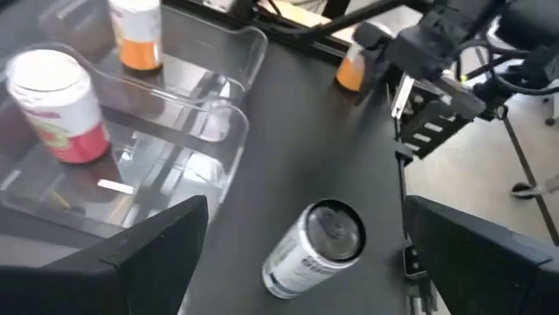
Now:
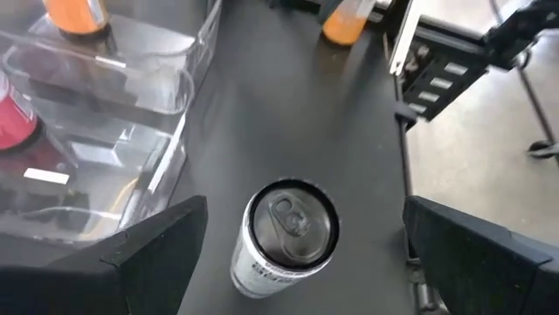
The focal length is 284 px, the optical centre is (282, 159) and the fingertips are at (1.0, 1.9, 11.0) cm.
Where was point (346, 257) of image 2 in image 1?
[355, 271]
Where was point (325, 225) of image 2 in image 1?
[353, 235]
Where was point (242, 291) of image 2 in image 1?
[273, 291]
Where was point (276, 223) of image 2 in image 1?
[323, 229]
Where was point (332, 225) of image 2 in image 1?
[359, 235]
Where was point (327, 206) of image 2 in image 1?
[357, 221]
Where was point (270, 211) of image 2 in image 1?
[319, 220]
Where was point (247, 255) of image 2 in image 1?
[300, 252]
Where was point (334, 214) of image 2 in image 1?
[361, 227]
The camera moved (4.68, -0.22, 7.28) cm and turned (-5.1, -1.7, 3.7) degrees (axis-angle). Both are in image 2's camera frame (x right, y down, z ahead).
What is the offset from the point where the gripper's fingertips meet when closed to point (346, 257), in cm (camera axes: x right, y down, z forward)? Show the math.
Same point in image 1: (355, 271)
Lens distortion: small
Corrected for the turn = (355, 271) rotated by (5.1, 1.7, -3.7) degrees = (368, 238)
Disparity in x = 368 - 346 = 22 px
Pixels from centre = 368 - 282 = 86 px
Depth = (focal length · move right - pixels from centre · move ahead) / disparity = (284 · 4.68 - 86 · 7.28) / 22 = (1329.12 - 626.08) / 22 = 703.04 / 22 = 32.0 cm
Right of the camera = (x - centre x) · depth / focal length = (346 - 282) · 32.0 / 284 = 7.2 cm
Down from the camera = (y - centre y) · depth / focal length = (257 - 159) · 32.0 / 284 = 11.0 cm
From the fingertips = (right, down, depth) - fingertips = (7.2, 11.0, 32.0) - (1.0, 1.9, 11.0) = (6.2, 9.1, 21.0) cm
If I closed now, would that point be between the fingertips? no
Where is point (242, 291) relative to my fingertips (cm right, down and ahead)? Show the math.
Same point in image 1: (273, 291)
Lens distortion: small
Corrected for the turn = (273, 291) rotated by (5.1, 1.7, -3.7) degrees = (289, 261)
Disparity in x = 289 - 242 = 47 px
Pixels from centre = 289 - 282 = 7 px
Depth = (focal length · move right - pixels from centre · move ahead) / disparity = (284 · 4.68 - 7 · 7.28) / 47 = (1329.12 - 50.96) / 47 = 1278.16 / 47 = 27.2 cm
Right of the camera = (x - centre x) · depth / focal length = (242 - 282) · 27.2 / 284 = -3.8 cm
Down from the camera = (y - centre y) · depth / focal length = (291 - 159) · 27.2 / 284 = 12.6 cm
From the fingertips = (right, down, depth) - fingertips = (-3.8, 12.6, 27.2) - (1.0, 1.9, 11.0) = (-4.8, 10.7, 16.2) cm
If I closed now, would that point be between the fingertips? no
